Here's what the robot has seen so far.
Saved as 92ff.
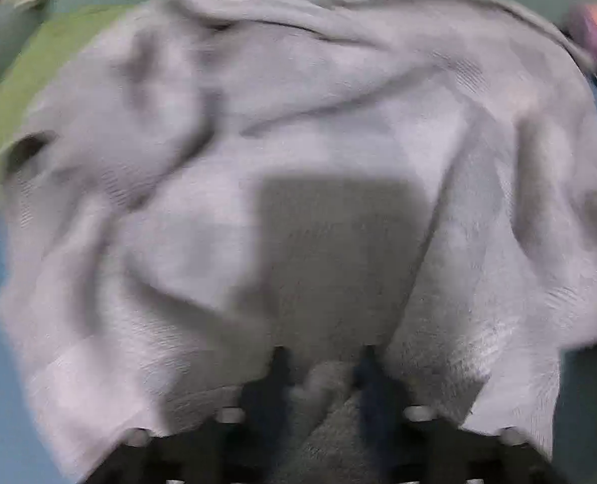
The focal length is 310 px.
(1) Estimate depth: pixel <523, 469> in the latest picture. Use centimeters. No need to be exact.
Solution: about 4 cm
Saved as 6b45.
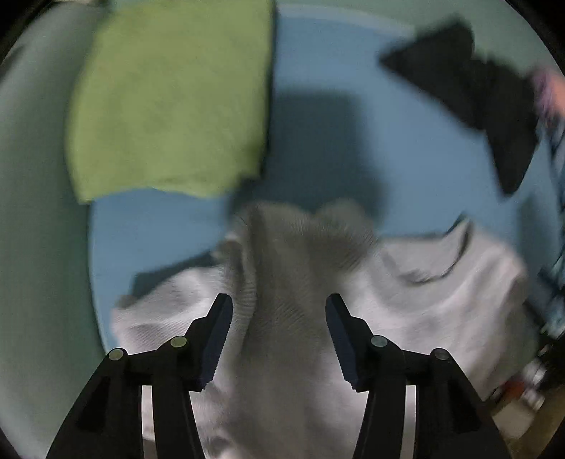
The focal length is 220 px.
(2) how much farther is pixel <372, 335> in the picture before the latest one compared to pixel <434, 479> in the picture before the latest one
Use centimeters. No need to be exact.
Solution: about 8 cm
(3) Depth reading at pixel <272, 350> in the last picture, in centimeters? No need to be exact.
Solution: about 13 cm
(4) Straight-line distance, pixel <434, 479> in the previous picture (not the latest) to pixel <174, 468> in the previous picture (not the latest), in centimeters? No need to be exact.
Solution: about 6 cm
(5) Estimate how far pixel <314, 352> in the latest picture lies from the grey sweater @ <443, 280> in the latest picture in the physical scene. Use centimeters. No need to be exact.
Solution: about 12 cm
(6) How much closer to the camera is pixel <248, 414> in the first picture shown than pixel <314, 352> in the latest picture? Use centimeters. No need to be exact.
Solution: 7 cm
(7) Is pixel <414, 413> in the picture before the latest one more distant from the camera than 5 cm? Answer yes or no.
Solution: yes
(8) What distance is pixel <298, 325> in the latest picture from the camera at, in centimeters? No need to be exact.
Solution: about 14 cm
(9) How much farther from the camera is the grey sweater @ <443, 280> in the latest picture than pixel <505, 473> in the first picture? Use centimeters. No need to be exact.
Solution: 10 cm
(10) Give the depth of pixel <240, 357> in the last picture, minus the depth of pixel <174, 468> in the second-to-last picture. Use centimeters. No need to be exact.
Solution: 8 cm
